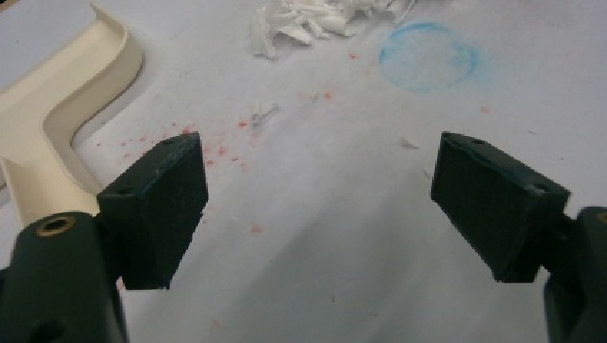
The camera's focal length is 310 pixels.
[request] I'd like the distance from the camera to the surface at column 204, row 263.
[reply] 5.0 inches
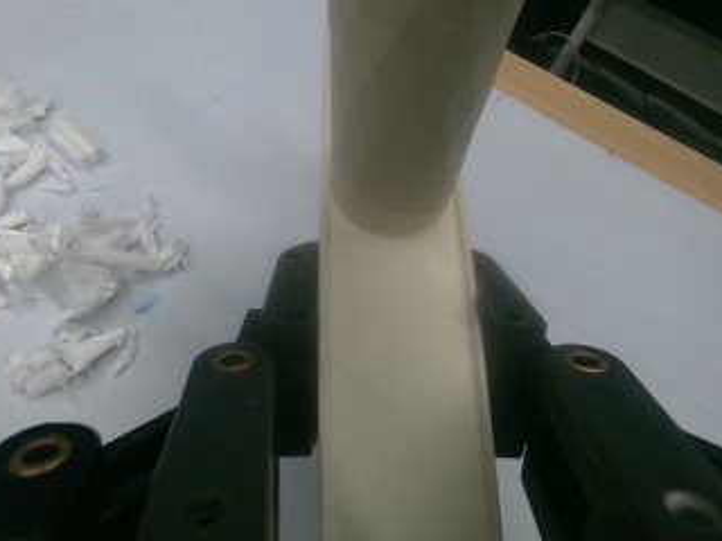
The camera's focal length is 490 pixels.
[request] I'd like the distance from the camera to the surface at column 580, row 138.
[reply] 12.8 inches
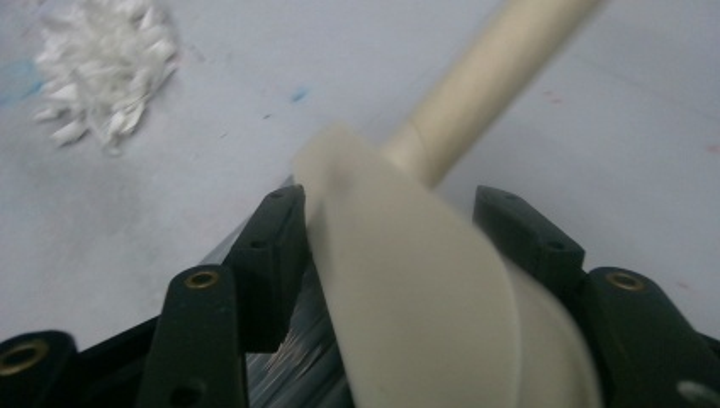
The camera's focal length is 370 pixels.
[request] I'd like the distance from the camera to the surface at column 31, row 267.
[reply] 7.3 inches
